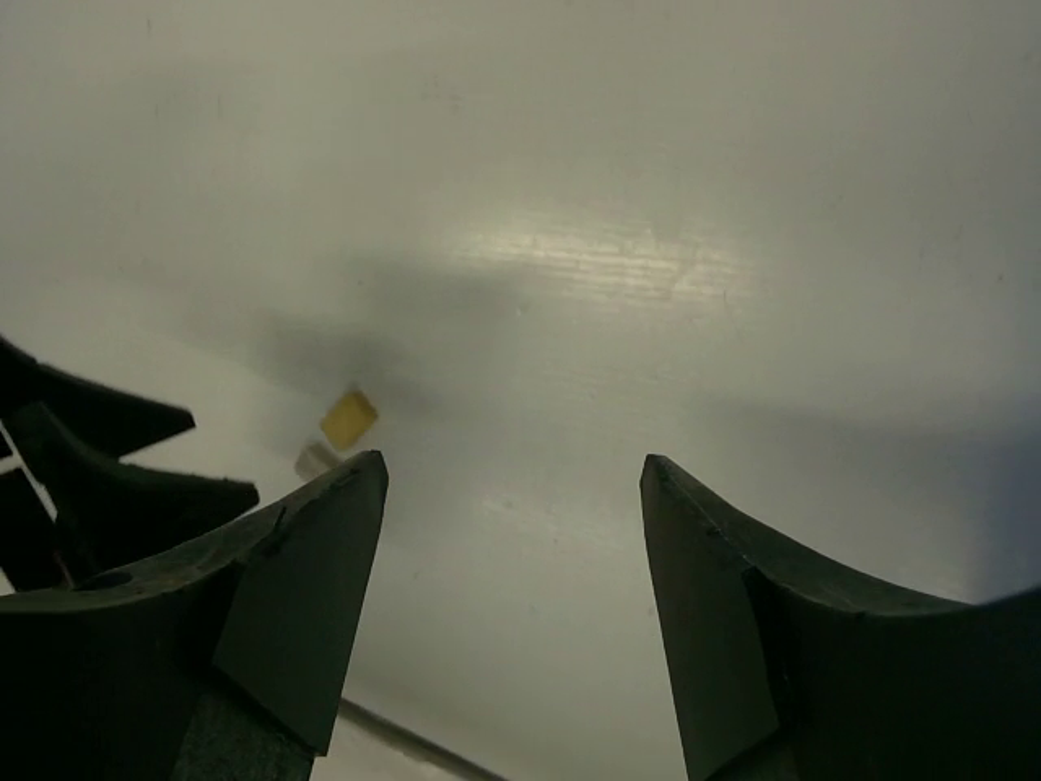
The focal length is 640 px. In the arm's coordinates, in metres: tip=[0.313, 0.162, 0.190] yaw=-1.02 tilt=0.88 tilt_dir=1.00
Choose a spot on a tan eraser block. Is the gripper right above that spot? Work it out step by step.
Tan eraser block: pixel (352, 415)
Going straight down, the gripper lands at: (693, 393)
Error right in the picture ≈ -0.198 m
Error up in the picture ≈ -0.023 m
Picture right, in the arm's axes = (cos(yaw), sin(yaw)) = (cos(-1.02), sin(-1.02)) = (0.523, -0.852)
Picture up, in the arm's axes = (-sin(yaw), cos(yaw)) = (0.852, 0.523)
Move = error right × picture right + error up × picture up = -0.198 × (0.523, -0.852) + (-0.023) × (0.852, 0.523) = (-0.123, 0.157) m
Target = tip + move = (0.313, 0.162) + (-0.123, 0.157) = (0.190, 0.319) m
Length of the move = √((-0.123)² + 0.157²) = 0.199 m
Lined up (within 0.02 m)? 0.199 ≥ 0.02, so no
